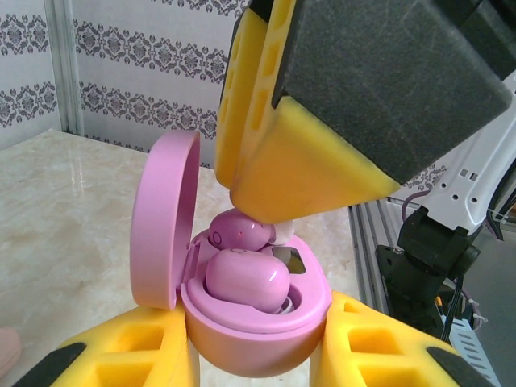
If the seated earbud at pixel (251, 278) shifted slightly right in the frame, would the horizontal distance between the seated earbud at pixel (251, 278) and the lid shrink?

no

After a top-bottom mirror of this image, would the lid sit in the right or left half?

left

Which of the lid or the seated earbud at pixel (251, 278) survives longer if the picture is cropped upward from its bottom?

the lid

